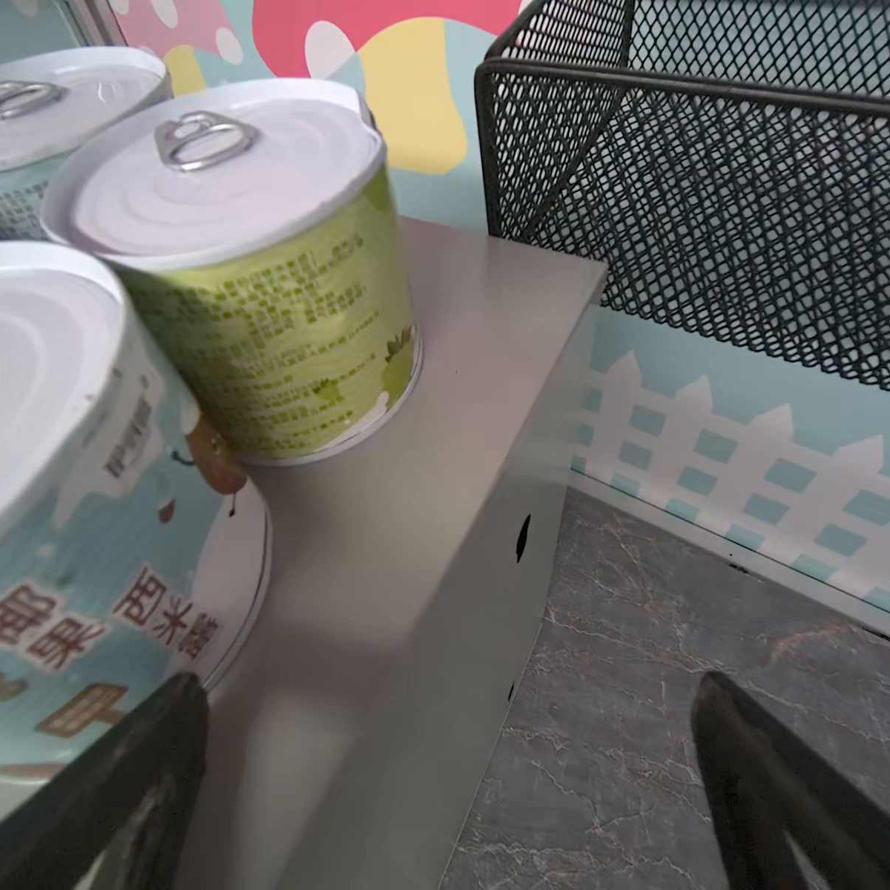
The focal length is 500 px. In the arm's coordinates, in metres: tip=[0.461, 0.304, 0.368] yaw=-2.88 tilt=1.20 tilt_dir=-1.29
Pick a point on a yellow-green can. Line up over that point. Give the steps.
Yellow-green can: pixel (273, 308)
Going straight down, the gripper lands at: (475, 850)
Gap right in the image ≈ -0.032 m
Gap up in the image ≈ 0.059 m
Image right, in the arm's axes = (cos(yaw), sin(yaw)) = (cos(-2.88), sin(-2.88)) = (-0.966, -0.259)
Image up, in the arm's axes = (-sin(yaw), cos(yaw)) = (0.259, -0.966)
Move = gap right × image right + gap up × image up = -0.032 × (-0.966, -0.259) + 0.059 × (0.259, -0.966) = (0.046, -0.049) m
Goal = tip + move = (0.461, 0.304) + (0.046, -0.049) = (0.507, 0.255) m
Length of the move = √(0.046² + (-0.049)²) = 0.067 m
Lined up before the move (within 0.02 m)? 0.067 ≥ 0.02, so no
